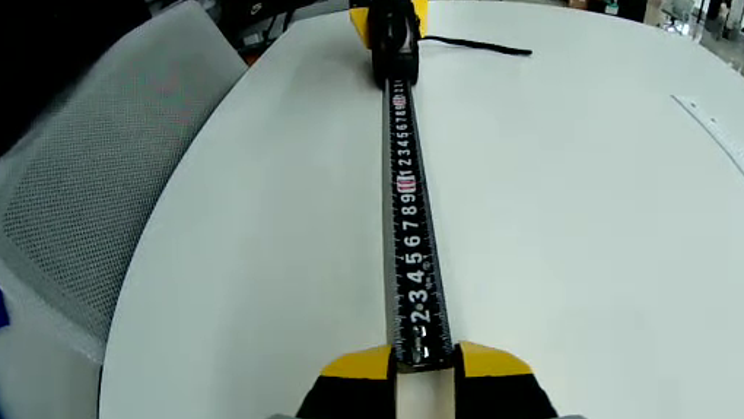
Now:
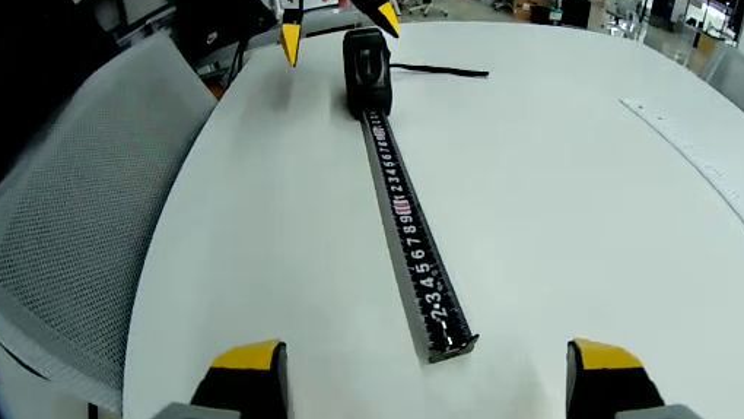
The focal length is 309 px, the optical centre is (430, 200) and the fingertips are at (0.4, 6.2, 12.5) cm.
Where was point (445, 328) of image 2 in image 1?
[424, 336]
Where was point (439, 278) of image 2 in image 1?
[430, 273]
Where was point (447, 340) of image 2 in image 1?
[420, 351]
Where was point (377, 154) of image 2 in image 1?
[390, 123]
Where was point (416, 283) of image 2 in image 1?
[401, 277]
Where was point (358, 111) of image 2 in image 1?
[381, 79]
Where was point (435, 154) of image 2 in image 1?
[459, 130]
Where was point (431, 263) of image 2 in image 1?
[424, 253]
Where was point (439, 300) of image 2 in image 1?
[425, 299]
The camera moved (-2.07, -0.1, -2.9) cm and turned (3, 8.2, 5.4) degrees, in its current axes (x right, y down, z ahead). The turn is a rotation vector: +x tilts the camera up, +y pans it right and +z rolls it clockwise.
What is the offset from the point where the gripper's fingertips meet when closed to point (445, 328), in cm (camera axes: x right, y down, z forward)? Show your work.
Same point in image 1: (424, 336)
Lens distortion: small
With the camera's turn undone = (424, 336) rotated by (-3, -8.2, -5.4) degrees = (393, 359)
Parallax in x = 393 - 445 = -52 px
Pixels from centre = 393 - 430 = -37 px
Depth = (focal length × move right - pixels from centre × move ahead) / parallax = (309 × (-2.07) - (-37) × (-2.9)) / (-52) = (-639.63 - 107.3) / (-52) = -746.93 / (-52) = 14.4 cm
Right of the camera ≈ 0.8 cm
Down from the camera ≈ 6.4 cm
From the fingertips = (right, down, depth) - fingertips = (0.8, 6.4, 14.4) - (0.4, 6.2, 12.5) = (0.4, 0.2, 1.9) cm
Is that point where the fingertips would close? no
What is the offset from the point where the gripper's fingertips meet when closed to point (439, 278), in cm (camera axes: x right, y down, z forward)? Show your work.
Same point in image 1: (430, 273)
Lens distortion: small
With the camera's turn undone = (430, 273) rotated by (-3, -8.2, -5.4) degrees = (393, 293)
Parallax in x = 393 - 439 = -46 px
Pixels from centre = 393 - 430 = -37 px
Depth = (focal length × move right - pixels from centre × move ahead) / parallax = (309 × (-2.07) - (-37) × (-2.9)) / (-46) = (-639.63 - 107.3) / (-46) = -746.93 / (-46) = 16.2 cm
Right of the camera = (x - centre x) × depth / focal length = (439 - 430) × 16.2 / 309 = 0.5 cm
Down from the camera = (y - centre y) × depth / focal length = (278 - 200) × 16.2 / 309 = 4.1 cm
From the fingertips = (right, down, depth) - fingertips = (0.5, 4.1, 16.2) - (0.4, 6.2, 12.5) = (0.1, -2.1, 3.7) cm
Is that point where the fingertips would close? no
